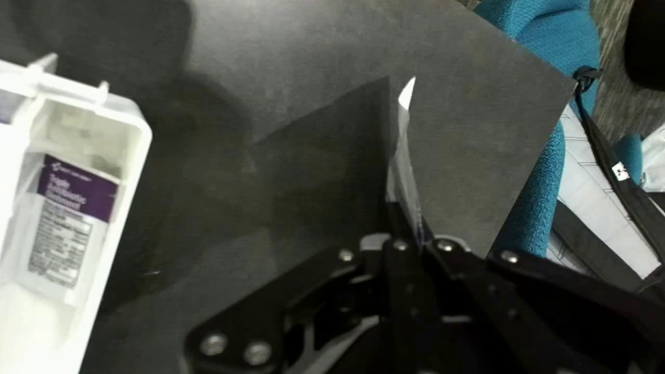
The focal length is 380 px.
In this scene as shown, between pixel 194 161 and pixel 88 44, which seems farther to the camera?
pixel 194 161

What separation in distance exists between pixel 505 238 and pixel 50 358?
485 millimetres

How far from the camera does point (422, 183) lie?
253 mm

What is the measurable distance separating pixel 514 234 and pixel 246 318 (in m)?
0.479

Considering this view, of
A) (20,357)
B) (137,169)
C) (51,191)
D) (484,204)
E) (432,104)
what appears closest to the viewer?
(137,169)

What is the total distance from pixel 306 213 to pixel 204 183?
0.200ft

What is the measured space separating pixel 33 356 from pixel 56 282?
47mm

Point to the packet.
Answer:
(402, 171)

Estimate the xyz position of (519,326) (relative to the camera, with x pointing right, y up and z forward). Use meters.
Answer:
(0.041, -0.030, 0.084)

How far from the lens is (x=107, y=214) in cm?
15.4

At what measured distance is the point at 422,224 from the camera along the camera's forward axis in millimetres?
143

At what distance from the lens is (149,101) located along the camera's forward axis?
0.537ft

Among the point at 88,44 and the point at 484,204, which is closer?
the point at 88,44

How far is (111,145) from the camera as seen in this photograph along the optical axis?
15.9cm

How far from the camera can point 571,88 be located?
28.1 cm

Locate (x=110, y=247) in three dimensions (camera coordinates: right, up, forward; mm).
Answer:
(-81, -22, 139)

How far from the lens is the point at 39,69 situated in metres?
0.112

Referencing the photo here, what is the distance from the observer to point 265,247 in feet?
0.718
